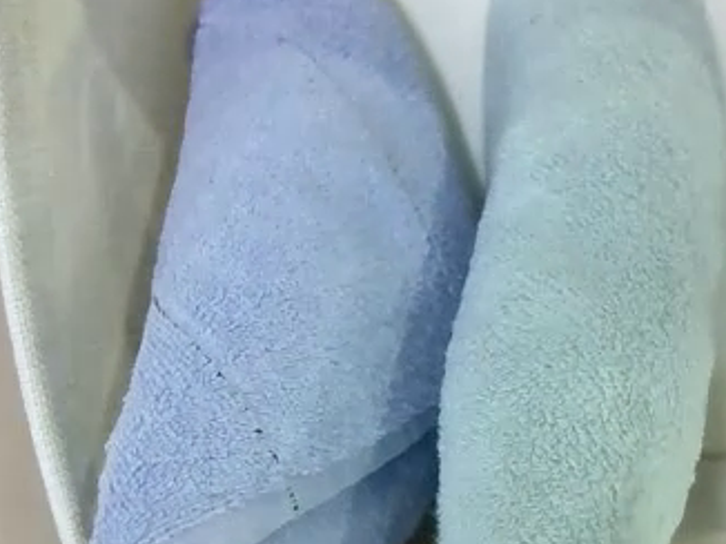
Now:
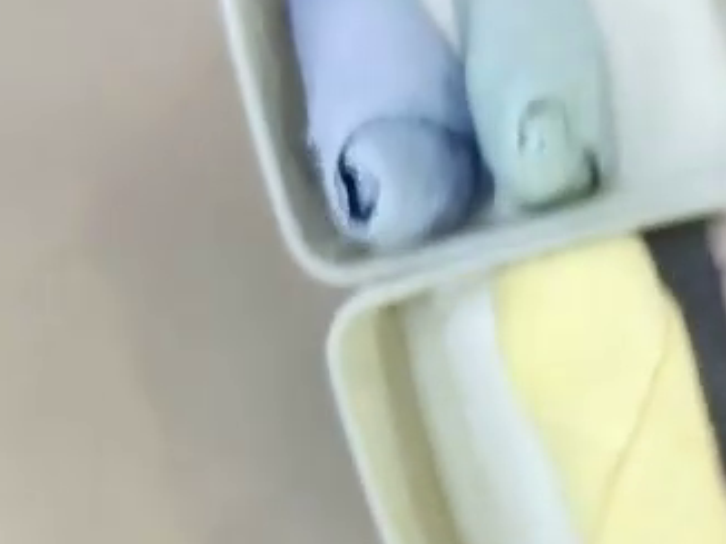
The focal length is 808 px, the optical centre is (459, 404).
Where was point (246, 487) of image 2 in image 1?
out of view
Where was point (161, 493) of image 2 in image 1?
out of view
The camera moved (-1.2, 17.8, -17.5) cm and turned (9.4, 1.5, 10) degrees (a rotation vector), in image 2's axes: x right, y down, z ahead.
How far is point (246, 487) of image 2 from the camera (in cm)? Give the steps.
Same point in image 1: out of view, so can't triangulate
Depth by eye ≈ 51.4 cm
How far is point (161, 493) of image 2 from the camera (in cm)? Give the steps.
Same point in image 1: out of view, so can't triangulate
Depth by eye ≈ 51.8 cm
